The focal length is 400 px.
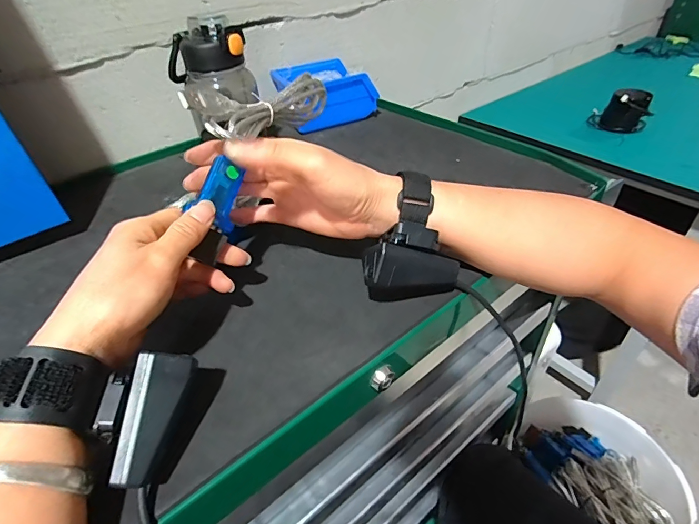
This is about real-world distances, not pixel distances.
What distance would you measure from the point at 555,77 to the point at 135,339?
123.6 centimetres

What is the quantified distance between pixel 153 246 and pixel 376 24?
63.8 centimetres

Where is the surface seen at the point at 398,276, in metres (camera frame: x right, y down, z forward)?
(0.036, 0.011, 0.291)

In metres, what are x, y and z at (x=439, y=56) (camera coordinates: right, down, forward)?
(0.192, -0.437, 0.851)

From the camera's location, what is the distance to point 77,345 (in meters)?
0.205

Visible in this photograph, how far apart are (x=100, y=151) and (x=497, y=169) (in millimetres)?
516

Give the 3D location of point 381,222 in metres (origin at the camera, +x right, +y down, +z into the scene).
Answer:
(0.026, -0.031, 0.317)

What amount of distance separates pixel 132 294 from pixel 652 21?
73.18 inches

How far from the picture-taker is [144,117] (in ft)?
1.815

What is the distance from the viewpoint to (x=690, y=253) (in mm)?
295

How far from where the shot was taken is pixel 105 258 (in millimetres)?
230

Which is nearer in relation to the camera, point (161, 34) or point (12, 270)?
point (12, 270)

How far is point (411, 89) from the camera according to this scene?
829mm

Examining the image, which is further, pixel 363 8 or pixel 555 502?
pixel 363 8

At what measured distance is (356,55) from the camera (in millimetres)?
708

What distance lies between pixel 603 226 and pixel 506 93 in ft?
2.730

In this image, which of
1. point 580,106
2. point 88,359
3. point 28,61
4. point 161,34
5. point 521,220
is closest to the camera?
point 88,359

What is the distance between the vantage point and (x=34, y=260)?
40.4 centimetres

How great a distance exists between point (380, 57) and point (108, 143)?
486mm

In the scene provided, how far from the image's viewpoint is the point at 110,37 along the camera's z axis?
49.0cm

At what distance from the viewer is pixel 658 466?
0.772m

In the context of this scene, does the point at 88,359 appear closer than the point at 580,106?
Yes

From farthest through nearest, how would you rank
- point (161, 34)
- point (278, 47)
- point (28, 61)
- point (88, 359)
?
point (278, 47) > point (161, 34) > point (28, 61) > point (88, 359)
